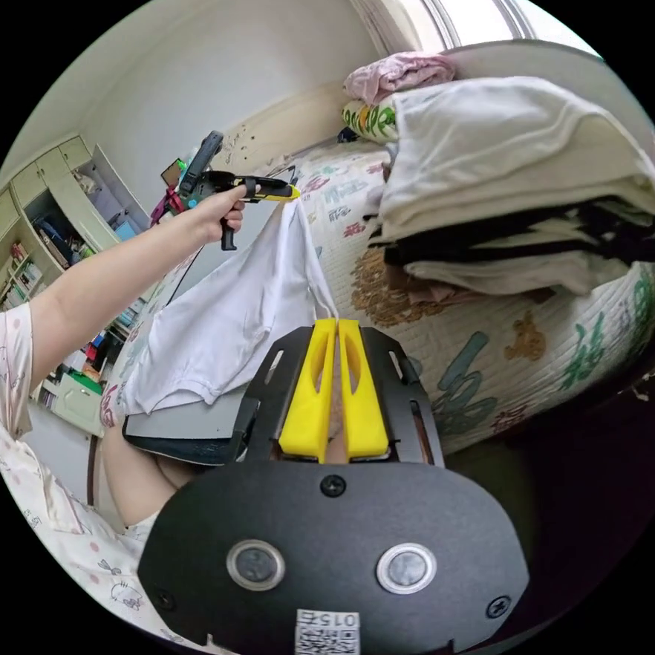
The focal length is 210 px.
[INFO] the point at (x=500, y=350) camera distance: 22.2 centimeters
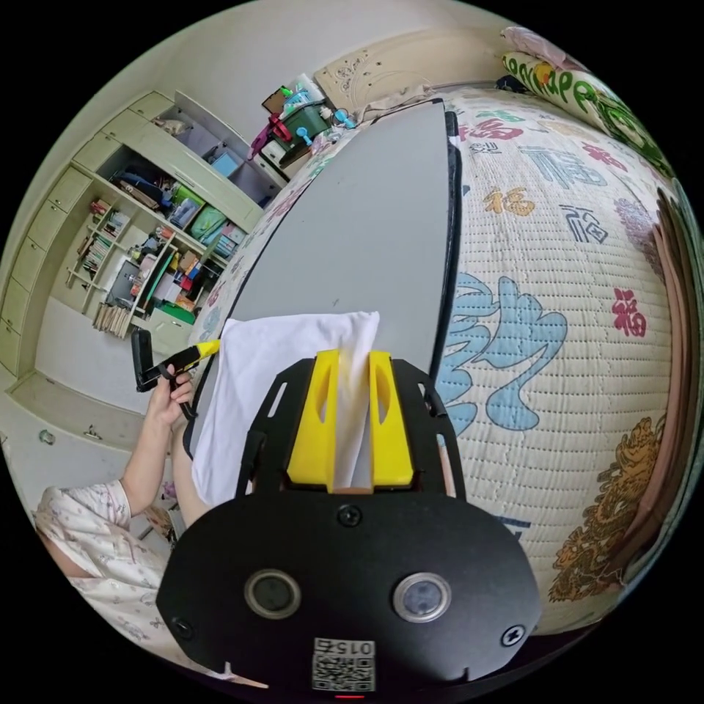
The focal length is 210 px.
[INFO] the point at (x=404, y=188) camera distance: 28.7 centimeters
